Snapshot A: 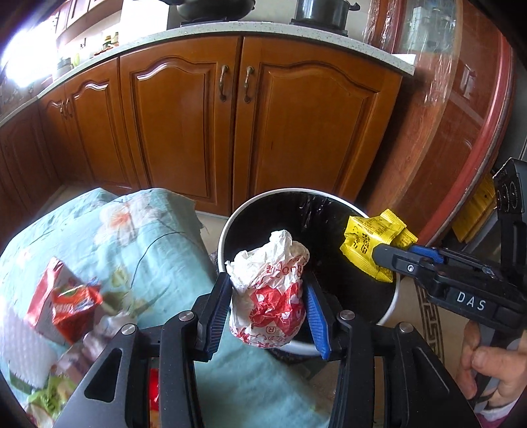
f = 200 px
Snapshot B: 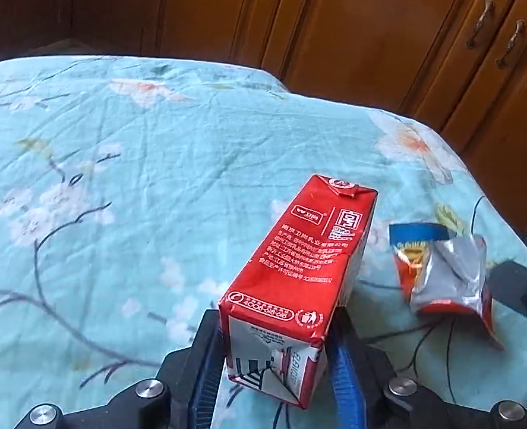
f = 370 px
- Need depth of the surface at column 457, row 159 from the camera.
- 29.5 centimetres
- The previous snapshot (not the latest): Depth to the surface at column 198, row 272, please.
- 19.5 centimetres
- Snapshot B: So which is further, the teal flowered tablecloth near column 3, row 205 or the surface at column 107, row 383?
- the teal flowered tablecloth near column 3, row 205
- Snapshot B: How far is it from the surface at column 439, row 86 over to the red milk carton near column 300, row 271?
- 69.8 centimetres
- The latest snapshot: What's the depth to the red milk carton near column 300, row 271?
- 10.5 centimetres
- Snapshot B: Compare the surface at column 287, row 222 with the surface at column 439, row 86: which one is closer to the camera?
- the surface at column 287, row 222
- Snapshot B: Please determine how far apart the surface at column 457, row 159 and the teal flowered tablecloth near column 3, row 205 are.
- 33.9 centimetres
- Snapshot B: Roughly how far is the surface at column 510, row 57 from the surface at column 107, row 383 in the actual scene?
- 75.7 centimetres
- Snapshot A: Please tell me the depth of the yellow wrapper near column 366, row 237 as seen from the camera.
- 16.0 centimetres
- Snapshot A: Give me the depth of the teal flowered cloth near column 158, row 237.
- 21.4 centimetres
